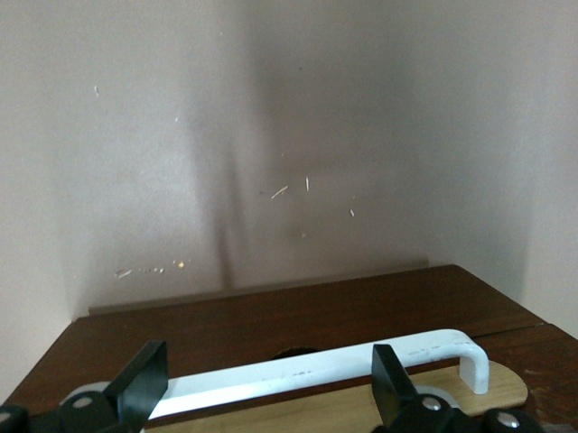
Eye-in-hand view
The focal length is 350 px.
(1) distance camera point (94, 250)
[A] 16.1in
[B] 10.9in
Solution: [B]
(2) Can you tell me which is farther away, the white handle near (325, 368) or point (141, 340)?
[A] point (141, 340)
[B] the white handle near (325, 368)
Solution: [A]
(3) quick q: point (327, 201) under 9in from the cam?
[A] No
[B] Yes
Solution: [A]
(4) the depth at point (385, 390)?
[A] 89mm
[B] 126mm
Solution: [B]
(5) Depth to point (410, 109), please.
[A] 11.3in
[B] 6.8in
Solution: [A]
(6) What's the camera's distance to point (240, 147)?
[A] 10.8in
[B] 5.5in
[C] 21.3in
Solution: [A]
